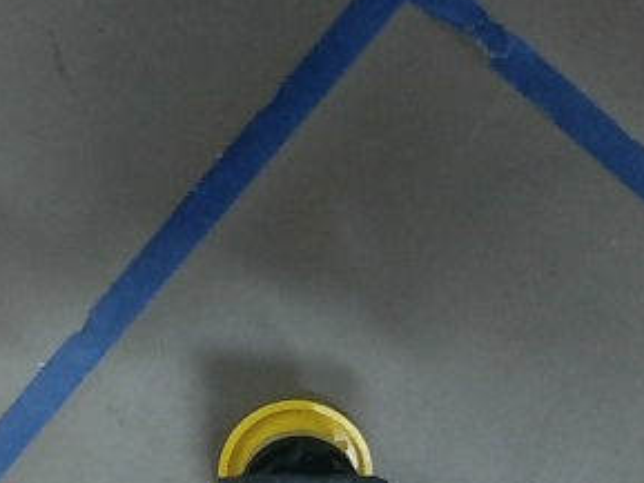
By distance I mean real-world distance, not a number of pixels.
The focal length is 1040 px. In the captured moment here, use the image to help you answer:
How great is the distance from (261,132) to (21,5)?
6.5cm

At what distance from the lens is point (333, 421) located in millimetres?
265

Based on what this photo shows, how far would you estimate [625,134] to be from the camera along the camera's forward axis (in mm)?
262

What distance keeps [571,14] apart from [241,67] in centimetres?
7.9

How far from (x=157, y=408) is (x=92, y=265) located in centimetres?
4.0

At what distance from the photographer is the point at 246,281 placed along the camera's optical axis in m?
0.26

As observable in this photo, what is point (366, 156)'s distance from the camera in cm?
25.6

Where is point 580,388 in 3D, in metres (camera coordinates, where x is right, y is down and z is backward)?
(0.064, 0.037, -0.271)

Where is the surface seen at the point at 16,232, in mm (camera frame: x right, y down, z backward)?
(-75, -2, -251)

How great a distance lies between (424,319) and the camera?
0.868 ft

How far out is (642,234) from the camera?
266 mm

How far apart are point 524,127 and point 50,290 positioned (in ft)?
0.40

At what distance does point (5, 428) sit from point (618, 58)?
17.7cm

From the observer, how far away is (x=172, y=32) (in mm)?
247

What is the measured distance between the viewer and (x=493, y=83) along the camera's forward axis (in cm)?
25.6

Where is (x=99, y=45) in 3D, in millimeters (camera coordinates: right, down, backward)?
(-53, -47, -246)

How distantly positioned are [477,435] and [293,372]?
0.163 ft

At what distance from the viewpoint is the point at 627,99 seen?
0.854ft
